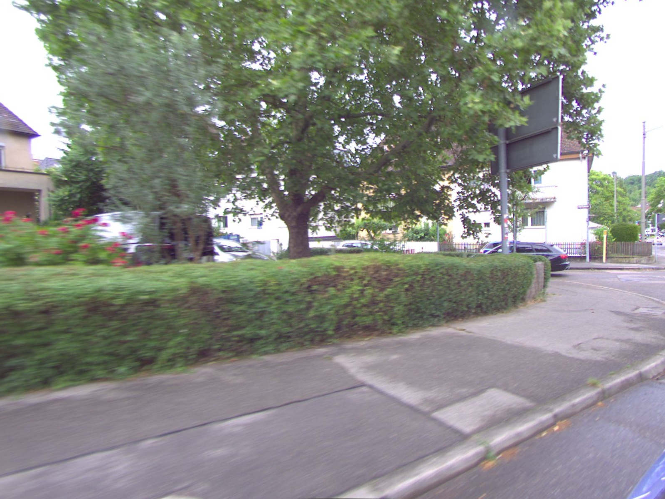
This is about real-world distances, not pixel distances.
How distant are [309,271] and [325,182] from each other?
445 centimetres

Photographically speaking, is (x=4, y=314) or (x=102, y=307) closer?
(x=4, y=314)

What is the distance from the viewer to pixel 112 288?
154 inches

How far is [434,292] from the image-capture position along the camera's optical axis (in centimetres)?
633

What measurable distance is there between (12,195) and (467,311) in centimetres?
2562

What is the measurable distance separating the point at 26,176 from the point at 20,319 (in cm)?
2321

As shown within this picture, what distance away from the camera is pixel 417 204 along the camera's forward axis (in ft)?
36.7

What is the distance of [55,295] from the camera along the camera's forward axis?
361cm

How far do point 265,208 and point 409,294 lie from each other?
10.1 meters

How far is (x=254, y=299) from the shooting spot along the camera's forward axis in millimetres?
4636

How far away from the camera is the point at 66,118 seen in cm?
545

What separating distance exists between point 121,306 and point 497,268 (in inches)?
236

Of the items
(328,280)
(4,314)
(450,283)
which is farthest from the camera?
(450,283)

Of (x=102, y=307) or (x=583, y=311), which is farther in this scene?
(x=583, y=311)

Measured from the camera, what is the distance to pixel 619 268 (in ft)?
68.4

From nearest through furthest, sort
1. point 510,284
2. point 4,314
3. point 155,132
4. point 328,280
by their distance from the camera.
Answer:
point 4,314, point 328,280, point 155,132, point 510,284

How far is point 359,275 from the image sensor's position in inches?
216

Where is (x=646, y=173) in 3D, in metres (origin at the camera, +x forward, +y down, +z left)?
(30.08, -5.47, -23.61)

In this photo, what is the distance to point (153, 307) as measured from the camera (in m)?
4.25

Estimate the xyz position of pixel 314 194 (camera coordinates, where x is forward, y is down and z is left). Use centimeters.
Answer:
(1152, -147, 49)

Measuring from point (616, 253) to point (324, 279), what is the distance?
30011mm

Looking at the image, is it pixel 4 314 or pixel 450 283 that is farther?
pixel 450 283

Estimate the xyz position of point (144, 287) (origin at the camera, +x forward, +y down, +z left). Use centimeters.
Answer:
(405, 35, 180)
